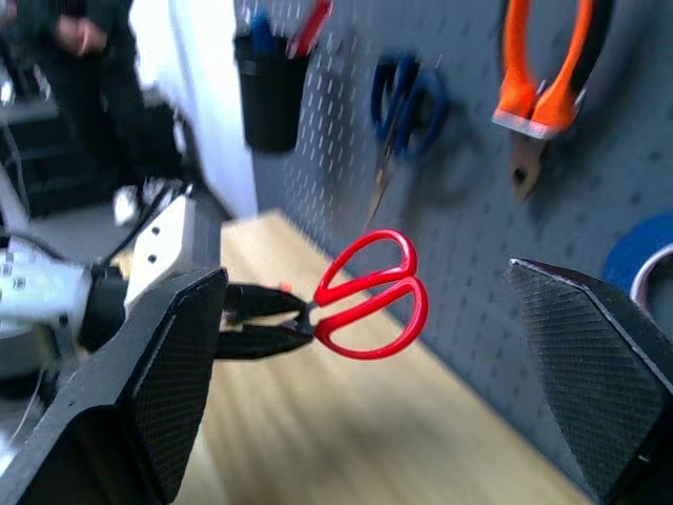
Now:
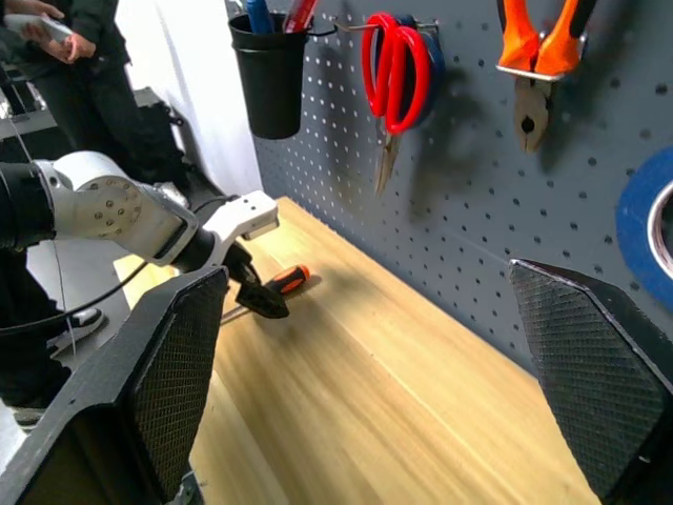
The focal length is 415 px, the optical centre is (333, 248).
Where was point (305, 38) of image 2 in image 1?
[307, 63]
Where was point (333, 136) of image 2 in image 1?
[330, 155]
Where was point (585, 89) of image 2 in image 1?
[579, 146]
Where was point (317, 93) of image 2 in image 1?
[315, 115]
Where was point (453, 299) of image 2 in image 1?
[434, 335]
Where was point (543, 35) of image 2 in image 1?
[540, 89]
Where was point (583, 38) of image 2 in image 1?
[581, 94]
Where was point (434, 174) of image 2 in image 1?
[425, 209]
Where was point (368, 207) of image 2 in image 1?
[358, 233]
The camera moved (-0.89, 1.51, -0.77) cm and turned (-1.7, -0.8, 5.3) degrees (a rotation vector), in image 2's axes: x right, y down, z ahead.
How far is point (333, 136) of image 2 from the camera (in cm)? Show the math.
In image 1: (330, 155)
Lens distortion: small
With the camera's turn undone = (330, 155) rotated by (1.7, 0.8, -5.3) degrees = (327, 142)
Shift in x = 327 - 333 = -6 px, too small to triangulate
Estimated depth ≈ 53.1 cm
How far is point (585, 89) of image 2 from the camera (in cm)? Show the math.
In image 1: (579, 146)
Lens distortion: small
With the camera's turn undone = (579, 146) rotated by (1.7, 0.8, -5.3) degrees = (578, 109)
Shift in y = 109 - 89 = 20 px
Pixels from centre = 109 - 248 = -139 px
Depth = (focal length · move down - pixels from centre · move ahead) / shift = (415 · 1.51 - (-139) · (-0.77)) / 20 = (626.65 - 107.03) / 20 = 519.62 / 20 = 26.0 cm
